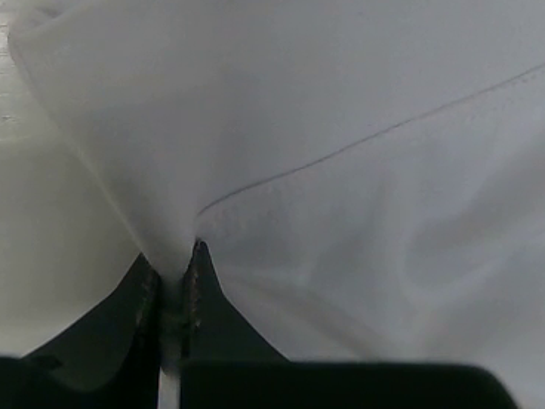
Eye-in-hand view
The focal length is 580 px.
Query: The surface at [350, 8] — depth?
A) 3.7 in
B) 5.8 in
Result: B
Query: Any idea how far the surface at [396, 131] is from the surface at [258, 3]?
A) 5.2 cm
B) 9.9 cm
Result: A
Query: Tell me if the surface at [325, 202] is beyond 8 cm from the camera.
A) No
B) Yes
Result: B
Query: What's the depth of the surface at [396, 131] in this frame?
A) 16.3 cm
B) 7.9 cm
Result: A
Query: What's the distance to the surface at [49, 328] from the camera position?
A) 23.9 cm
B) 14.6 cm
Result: B
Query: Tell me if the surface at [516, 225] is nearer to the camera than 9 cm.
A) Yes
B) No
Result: B
